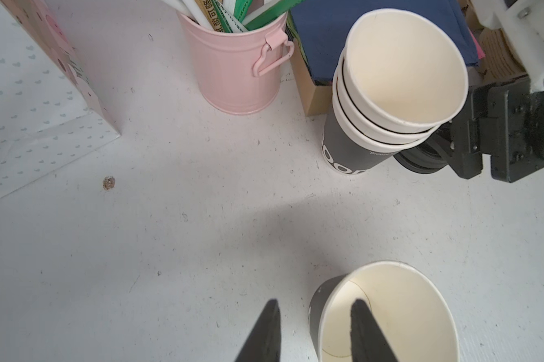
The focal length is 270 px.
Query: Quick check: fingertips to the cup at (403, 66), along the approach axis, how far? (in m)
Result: ~0.154 m
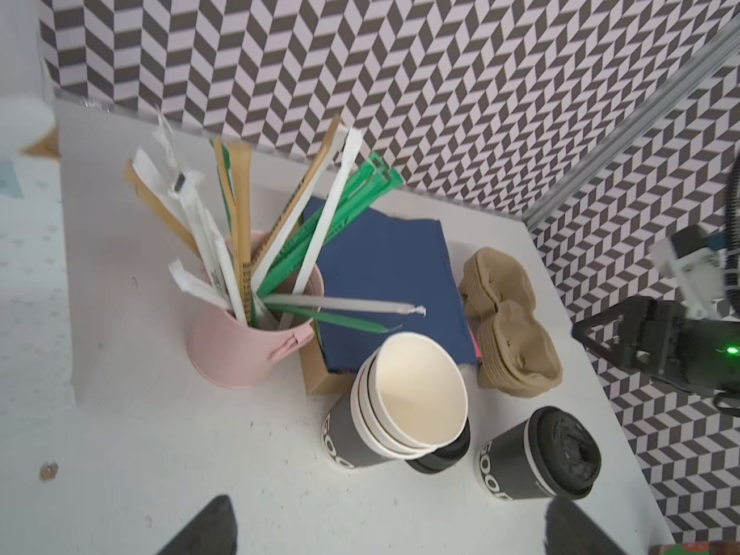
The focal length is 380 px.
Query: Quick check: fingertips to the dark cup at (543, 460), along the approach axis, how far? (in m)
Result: ~0.211 m
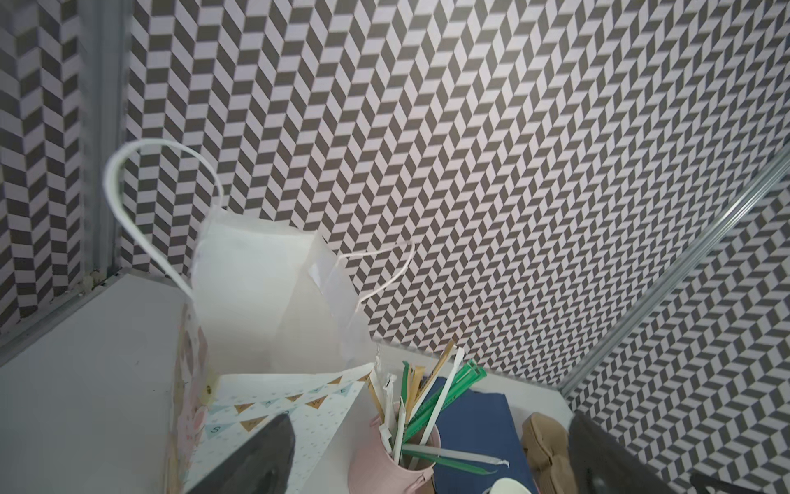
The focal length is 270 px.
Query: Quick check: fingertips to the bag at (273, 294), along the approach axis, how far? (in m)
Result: ~0.262 m
